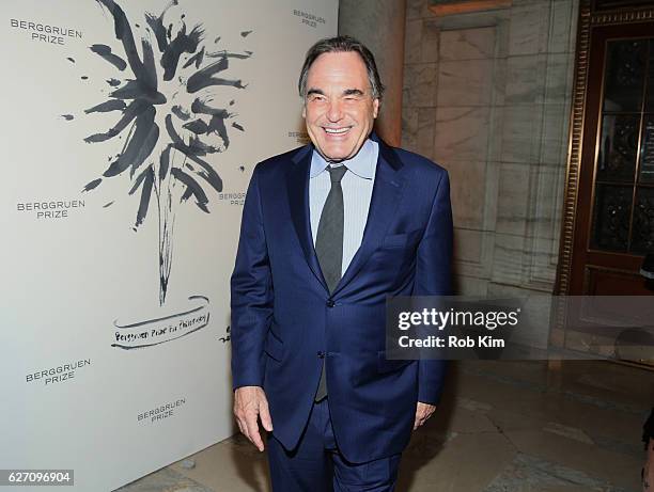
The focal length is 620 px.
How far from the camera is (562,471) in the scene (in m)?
3.74

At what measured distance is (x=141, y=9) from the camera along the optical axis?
3.18 m

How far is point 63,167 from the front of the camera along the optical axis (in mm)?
2953

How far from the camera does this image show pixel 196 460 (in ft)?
12.4

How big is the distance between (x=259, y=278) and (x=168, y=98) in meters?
1.57

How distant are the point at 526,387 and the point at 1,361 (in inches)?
157

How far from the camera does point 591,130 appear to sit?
5812 millimetres

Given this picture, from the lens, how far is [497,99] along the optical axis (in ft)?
21.2

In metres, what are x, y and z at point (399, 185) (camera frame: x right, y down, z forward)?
(0.26, -0.22, 2.19)

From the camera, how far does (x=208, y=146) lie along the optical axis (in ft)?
12.0

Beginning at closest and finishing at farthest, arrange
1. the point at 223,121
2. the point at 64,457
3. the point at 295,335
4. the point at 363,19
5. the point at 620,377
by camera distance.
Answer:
the point at 295,335
the point at 64,457
the point at 223,121
the point at 363,19
the point at 620,377

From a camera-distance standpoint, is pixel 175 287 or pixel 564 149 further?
pixel 564 149

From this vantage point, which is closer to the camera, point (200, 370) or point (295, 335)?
point (295, 335)

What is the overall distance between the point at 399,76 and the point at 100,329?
2.93m

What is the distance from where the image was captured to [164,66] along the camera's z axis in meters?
3.34

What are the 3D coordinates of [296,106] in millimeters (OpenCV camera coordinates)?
(-208, -954, 4195)

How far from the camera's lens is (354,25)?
4617 mm

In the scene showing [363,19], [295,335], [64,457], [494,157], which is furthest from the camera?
[494,157]

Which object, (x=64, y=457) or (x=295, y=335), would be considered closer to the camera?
(x=295, y=335)

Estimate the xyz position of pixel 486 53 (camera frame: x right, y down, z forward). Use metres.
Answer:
(1.69, -2.03, 6.51)

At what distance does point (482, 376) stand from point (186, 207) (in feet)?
10.5

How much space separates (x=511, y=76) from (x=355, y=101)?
4610 millimetres

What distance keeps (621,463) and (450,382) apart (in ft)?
5.39
